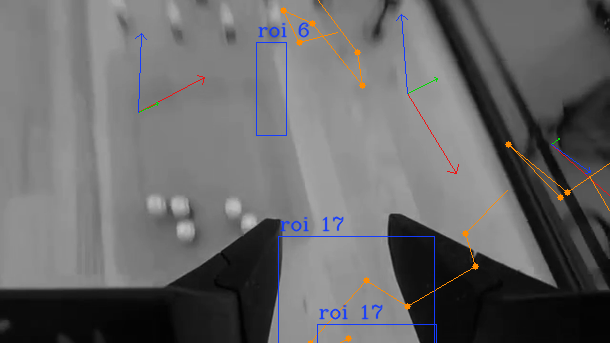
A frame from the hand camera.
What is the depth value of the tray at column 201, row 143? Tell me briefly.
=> Somewhere near 39.7 cm.
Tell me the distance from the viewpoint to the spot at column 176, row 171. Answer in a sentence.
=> I'd estimate 37.8 cm.
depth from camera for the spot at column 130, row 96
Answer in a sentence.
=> I'd say 40.6 cm.
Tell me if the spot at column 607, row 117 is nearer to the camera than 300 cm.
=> Yes.
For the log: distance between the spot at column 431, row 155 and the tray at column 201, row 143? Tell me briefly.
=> approx 31.8 cm
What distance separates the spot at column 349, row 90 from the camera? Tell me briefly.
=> Around 46.2 cm.
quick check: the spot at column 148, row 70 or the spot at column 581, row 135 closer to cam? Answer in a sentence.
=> The spot at column 148, row 70 is closest.
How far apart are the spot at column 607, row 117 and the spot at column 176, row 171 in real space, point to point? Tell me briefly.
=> Looks like 171.8 cm.
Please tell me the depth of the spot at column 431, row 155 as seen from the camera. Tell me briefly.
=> 43.9 cm from the camera.
